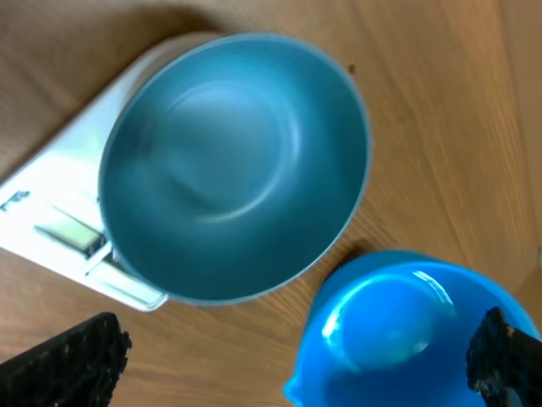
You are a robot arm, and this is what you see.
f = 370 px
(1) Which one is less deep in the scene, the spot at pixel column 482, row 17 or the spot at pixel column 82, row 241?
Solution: The nearer one is the spot at pixel column 82, row 241.
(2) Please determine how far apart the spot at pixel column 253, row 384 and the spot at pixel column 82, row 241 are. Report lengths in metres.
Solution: Around 0.309 meters.
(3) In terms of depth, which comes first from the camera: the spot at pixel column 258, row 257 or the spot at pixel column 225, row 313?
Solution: The spot at pixel column 258, row 257.
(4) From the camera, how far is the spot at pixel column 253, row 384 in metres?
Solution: Around 0.473 meters.
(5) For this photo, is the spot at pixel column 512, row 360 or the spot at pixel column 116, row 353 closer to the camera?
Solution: It's the spot at pixel column 512, row 360.
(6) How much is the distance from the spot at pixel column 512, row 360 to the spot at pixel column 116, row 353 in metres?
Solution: Just about 0.095 meters.
